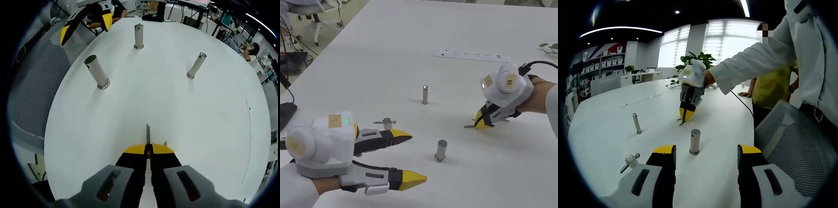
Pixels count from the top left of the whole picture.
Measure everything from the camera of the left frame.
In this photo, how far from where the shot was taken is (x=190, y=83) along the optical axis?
0.167m

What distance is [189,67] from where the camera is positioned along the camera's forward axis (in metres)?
0.186

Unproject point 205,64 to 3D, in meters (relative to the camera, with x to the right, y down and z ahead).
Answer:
(0.169, -0.112, 0.197)

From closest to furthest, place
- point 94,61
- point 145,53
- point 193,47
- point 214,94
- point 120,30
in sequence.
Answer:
point 94,61 < point 214,94 < point 145,53 < point 193,47 < point 120,30

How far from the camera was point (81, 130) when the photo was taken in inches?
4.97

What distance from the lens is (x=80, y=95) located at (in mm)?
150

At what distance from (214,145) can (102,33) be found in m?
0.485

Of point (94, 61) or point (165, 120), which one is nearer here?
point (94, 61)

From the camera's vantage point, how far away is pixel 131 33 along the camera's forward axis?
0.242 metres

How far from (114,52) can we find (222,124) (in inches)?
11.89

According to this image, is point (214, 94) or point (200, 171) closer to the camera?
point (200, 171)

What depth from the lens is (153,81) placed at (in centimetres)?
16.5

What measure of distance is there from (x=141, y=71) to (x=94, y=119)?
0.123 metres

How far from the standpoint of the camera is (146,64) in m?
0.181

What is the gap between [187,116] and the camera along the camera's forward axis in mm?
142

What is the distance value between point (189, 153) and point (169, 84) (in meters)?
0.126

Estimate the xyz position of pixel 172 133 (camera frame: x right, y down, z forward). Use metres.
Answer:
(0.043, 0.044, 0.131)

